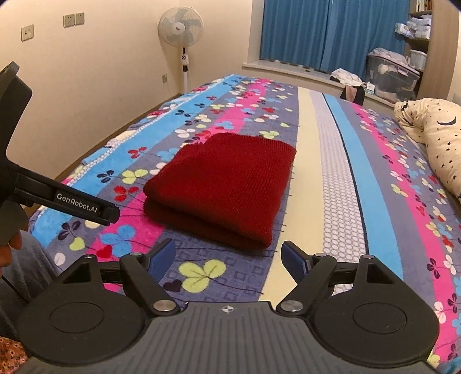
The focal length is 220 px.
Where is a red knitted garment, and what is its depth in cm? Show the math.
Pixel: (221, 190)
Opposite edges: (163, 168), (280, 201)
Apparent size = sqrt((280 - 163)^2 + (201 - 168)^2) = 122 px
Physical size ≈ 22.9 cm
Distance from the camera = focal length * physical size / apparent size = 220 * 22.9 / 122 = 41.3 cm
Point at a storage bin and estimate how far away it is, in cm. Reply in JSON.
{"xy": [394, 82], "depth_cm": 147.4}
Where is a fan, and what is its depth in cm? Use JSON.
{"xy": [180, 25], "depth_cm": 145.8}
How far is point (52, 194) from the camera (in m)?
0.114
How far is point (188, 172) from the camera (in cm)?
39.6
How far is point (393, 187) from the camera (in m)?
0.580
